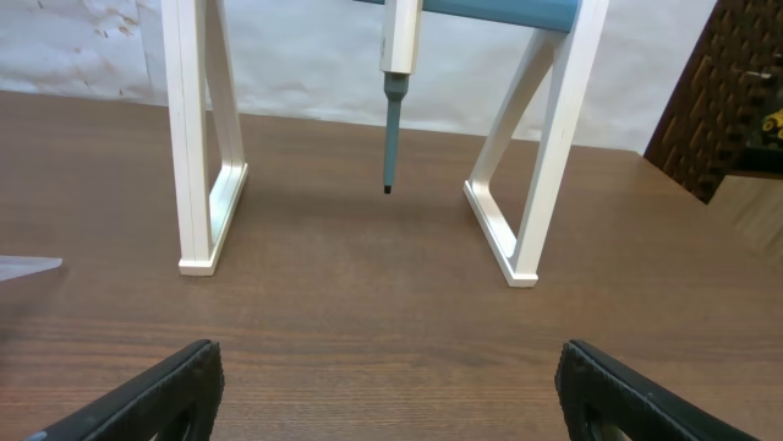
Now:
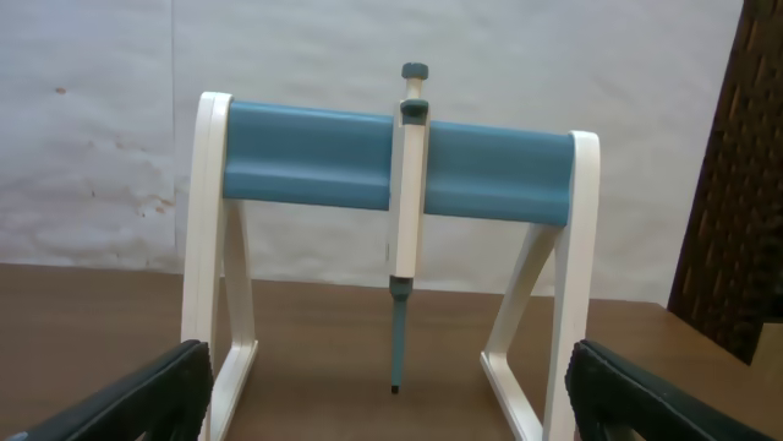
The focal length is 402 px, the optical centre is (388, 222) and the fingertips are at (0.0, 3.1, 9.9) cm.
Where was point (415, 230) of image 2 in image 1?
[413, 20]
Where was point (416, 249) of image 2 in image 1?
[413, 42]
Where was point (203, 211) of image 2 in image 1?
[178, 5]
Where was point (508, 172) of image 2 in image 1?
out of view
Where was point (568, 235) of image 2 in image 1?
[569, 45]
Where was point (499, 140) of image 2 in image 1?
out of view
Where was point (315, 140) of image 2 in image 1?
out of view
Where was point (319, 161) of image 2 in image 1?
out of view
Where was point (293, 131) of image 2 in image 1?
out of view
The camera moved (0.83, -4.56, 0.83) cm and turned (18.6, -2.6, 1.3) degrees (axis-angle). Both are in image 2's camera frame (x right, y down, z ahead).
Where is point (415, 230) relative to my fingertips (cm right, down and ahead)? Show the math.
In image 1: (413, 20)
Lens distortion: small
Without the rotation = (413, 20) rotated by (-18.6, 2.6, -1.3) degrees = (425, 164)
Shift in y = 164 - 230 = -66 px
Pixels from centre = 164 - 222 = -58 px
Depth = (focal length * move down - pixels from centre * move ahead) / shift = (402 * (-4.56) - (-58) * 0.83) / (-66) = (-1833.12 - (-48.14)) / (-66) = -1784.98 / (-66) = 27.0 cm
Right of the camera = (x - centre x) * depth / focal length = (415 - 388) * 27.0 / 402 = 1.8 cm
Down from the camera = (y - centre y) * depth / focal length = (230 - 222) * 27.0 / 402 = 0.5 cm
From the fingertips = (right, down, depth) - fingertips = (1.8, 0.5, 27.0) - (0.0, 3.1, 9.9) = (1.8, -2.6, 17.1) cm
Would the fingertips close on that exact spot? no
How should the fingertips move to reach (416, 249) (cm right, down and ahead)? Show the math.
In image 1: (413, 42)
Lens distortion: small
Without the rotation = (413, 42) rotated by (-18.6, 2.6, -1.3) degrees = (426, 182)
Shift in y = 182 - 249 = -67 px
Pixels from centre = 182 - 222 = -40 px
Depth = (focal length * move down - pixels from centre * move ahead) / shift = (402 * (-4.56) - (-40) * 0.83) / (-67) = (-1833.12 - (-33.2)) / (-67) = -1799.92 / (-67) = 26.9 cm
Right of the camera = (x - centre x) * depth / focal length = (416 - 388) * 26.9 / 402 = 1.9 cm
Down from the camera = (y - centre y) * depth / focal length = (249 - 222) * 26.9 / 402 = 1.8 cm
From the fingertips = (right, down, depth) - fingertips = (1.9, 1.8, 26.9) - (0.0, 3.1, 9.9) = (1.9, -1.3, 17.0) cm
Would the fingertips close on that exact spot? no
